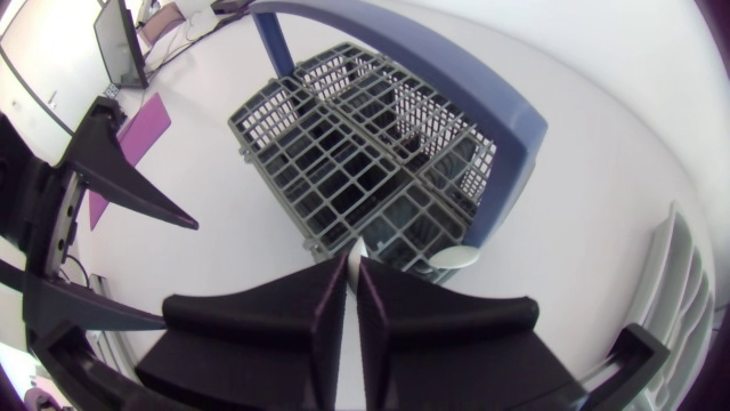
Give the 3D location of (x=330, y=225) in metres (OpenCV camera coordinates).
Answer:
(-0.014, 0.019, 0.151)

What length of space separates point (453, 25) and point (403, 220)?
0.48 meters

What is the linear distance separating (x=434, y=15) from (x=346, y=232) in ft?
1.75

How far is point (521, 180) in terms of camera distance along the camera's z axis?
0.07 m

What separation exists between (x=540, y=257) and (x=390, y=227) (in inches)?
7.86

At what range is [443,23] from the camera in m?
0.43

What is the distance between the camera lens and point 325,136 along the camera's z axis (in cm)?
18.2

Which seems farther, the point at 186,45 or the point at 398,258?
the point at 186,45

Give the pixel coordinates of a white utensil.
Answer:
[357,244]

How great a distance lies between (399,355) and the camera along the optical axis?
0.130 feet

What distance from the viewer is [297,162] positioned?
17.9 cm

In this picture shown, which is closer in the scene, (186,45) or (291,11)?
(291,11)

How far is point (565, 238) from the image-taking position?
0.22 meters

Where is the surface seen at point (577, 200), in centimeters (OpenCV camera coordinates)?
(27.8, 1.0, 23.5)

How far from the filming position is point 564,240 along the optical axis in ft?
0.72

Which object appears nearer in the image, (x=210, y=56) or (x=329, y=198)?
(x=329, y=198)

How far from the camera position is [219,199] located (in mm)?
327

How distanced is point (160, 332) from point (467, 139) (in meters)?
0.43
